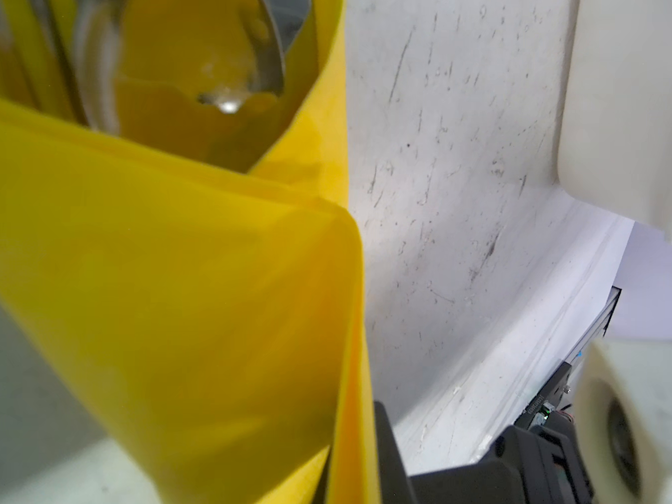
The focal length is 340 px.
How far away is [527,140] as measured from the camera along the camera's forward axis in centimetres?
16.4

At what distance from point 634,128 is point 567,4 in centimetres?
6.3

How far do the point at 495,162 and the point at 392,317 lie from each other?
0.273 ft

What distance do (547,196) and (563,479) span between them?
0.15 meters

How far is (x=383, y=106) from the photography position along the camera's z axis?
0.329ft

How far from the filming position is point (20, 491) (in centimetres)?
8.0

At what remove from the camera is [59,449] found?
0.266 feet

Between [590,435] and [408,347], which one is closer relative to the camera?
[590,435]

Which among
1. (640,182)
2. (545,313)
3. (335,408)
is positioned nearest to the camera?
(335,408)

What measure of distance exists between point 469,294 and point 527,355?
174mm

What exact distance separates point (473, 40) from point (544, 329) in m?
0.29

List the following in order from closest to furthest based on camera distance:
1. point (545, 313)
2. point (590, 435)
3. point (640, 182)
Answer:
point (590, 435), point (640, 182), point (545, 313)

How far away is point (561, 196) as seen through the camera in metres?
0.22

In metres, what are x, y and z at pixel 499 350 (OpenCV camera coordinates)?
(0.123, 0.068, 0.248)

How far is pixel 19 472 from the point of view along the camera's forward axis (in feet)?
0.26

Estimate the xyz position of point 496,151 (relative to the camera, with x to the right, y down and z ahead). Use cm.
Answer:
(7.5, -4.4, 14.9)

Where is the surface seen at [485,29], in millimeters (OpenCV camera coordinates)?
(55, -76, 115)

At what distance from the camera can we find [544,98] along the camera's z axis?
0.526 ft

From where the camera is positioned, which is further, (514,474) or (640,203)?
(640,203)

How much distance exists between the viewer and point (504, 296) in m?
0.22

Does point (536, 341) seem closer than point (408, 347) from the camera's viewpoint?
No

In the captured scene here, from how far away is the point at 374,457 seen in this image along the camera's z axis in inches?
2.86

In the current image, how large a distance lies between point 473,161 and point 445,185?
20mm
